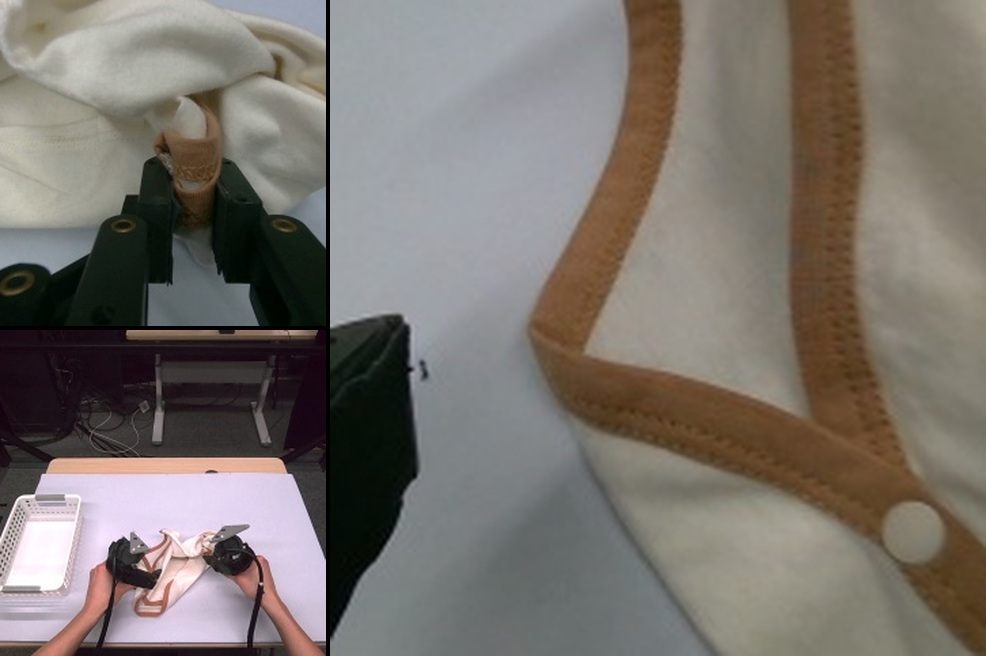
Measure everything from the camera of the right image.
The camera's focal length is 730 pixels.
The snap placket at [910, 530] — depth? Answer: About 9.3 cm.
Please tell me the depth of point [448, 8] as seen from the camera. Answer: About 16.3 cm.
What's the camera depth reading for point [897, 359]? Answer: About 10.2 cm.
